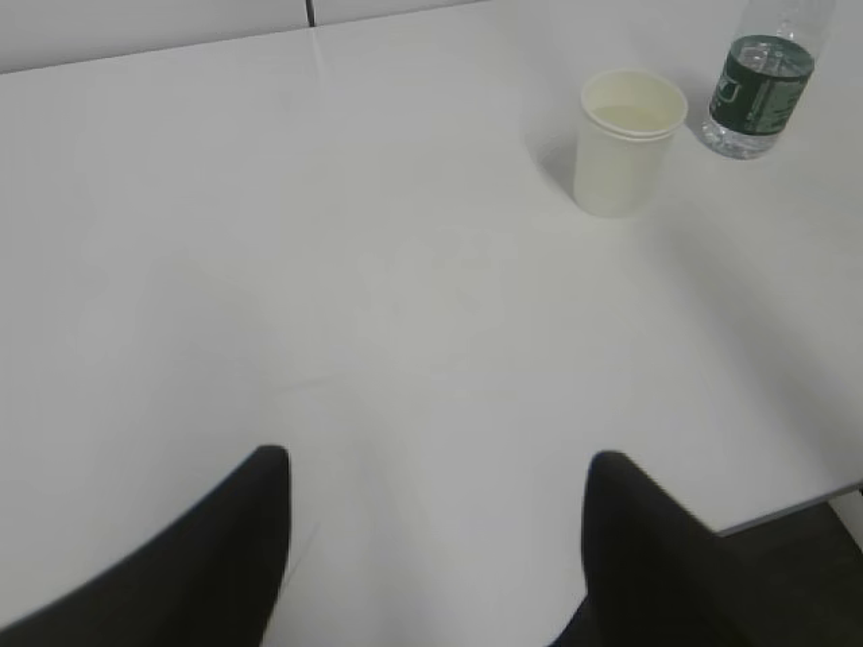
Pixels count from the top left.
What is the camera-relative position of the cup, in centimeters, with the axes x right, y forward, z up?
(12.8, 43.3, 10.4)

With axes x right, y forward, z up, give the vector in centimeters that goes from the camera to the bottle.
(23.9, 48.4, 15.7)

